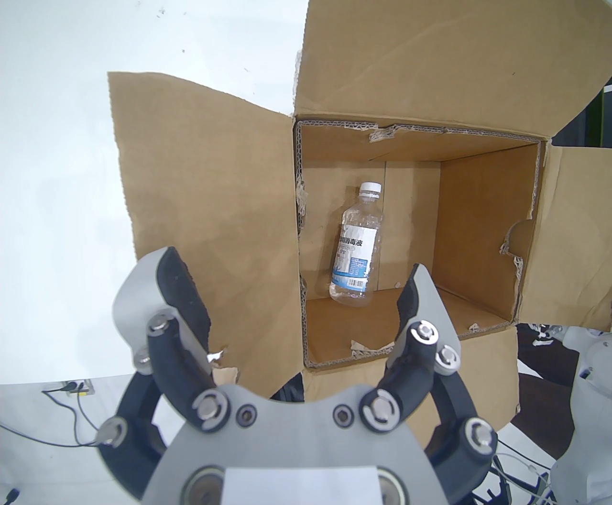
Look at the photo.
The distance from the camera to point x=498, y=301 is 30 cm.
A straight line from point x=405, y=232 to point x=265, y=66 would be 33 cm long.
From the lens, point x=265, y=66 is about 30 cm away.
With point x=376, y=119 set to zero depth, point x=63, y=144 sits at 8 cm.
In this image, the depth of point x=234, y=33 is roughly 28 cm.
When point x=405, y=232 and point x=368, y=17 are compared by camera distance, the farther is point x=405, y=232.
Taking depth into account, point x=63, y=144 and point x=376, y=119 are 38 cm apart.
